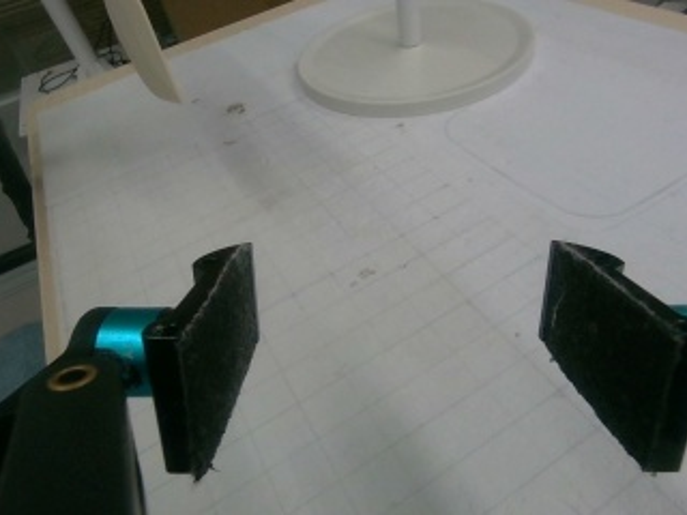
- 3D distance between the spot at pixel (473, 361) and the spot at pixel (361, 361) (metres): 0.050
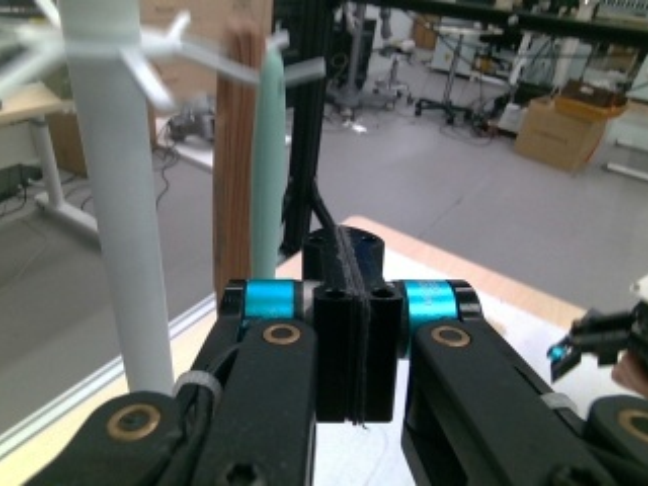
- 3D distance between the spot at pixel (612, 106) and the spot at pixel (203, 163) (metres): 2.456
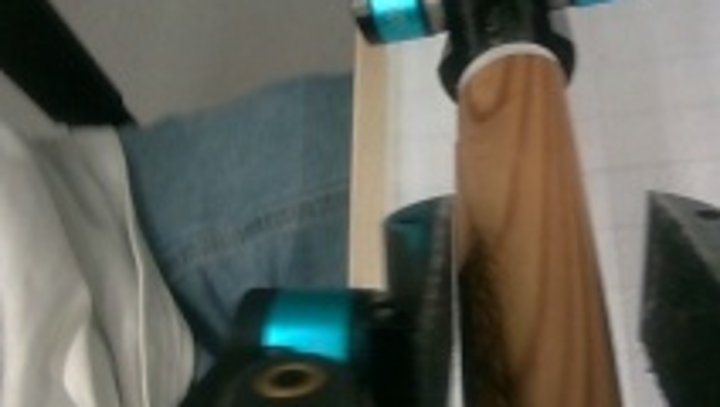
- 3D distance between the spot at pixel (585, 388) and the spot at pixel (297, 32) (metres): 1.116
